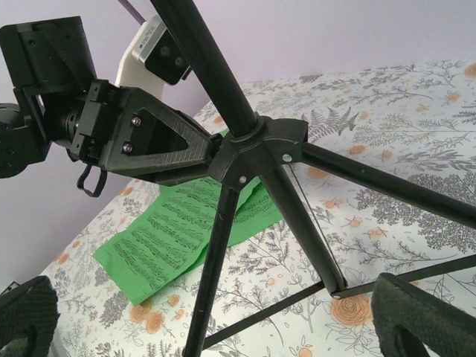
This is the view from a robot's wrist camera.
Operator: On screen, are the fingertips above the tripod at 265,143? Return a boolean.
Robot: False
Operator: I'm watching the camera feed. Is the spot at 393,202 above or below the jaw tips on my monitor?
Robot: Above
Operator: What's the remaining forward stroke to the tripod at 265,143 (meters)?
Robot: 0.117
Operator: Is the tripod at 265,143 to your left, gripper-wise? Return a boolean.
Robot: False
